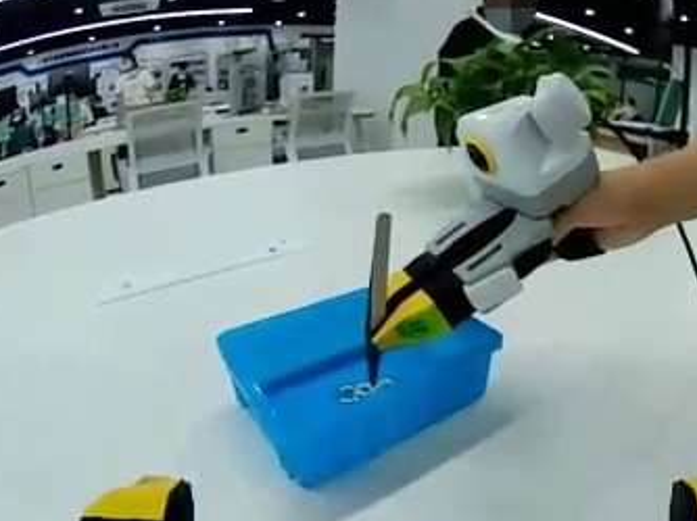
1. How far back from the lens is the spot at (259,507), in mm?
224 mm
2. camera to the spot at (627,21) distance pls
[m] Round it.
3.93 m
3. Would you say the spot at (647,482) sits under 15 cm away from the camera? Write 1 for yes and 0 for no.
0
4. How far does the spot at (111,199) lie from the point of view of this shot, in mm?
955 mm
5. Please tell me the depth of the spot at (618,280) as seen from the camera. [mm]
477 mm
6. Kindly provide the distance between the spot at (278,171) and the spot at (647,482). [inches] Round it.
40 in
